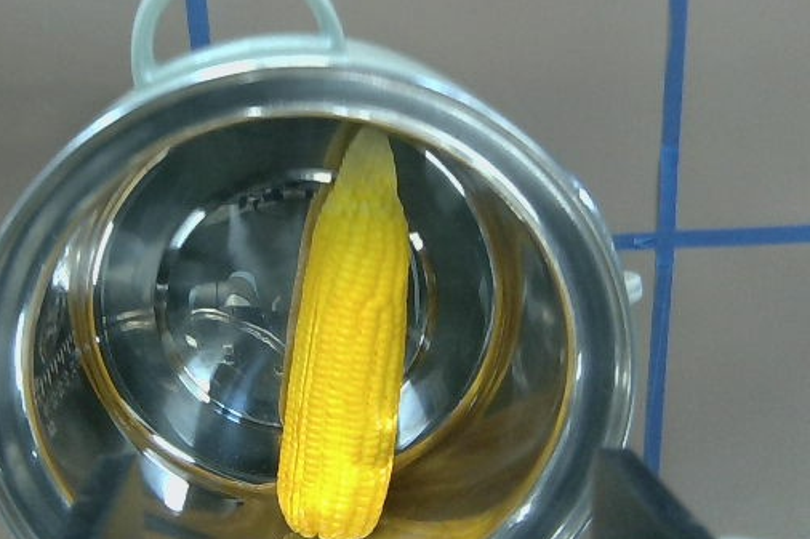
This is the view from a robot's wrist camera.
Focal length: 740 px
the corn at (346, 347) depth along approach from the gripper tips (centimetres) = 14.0
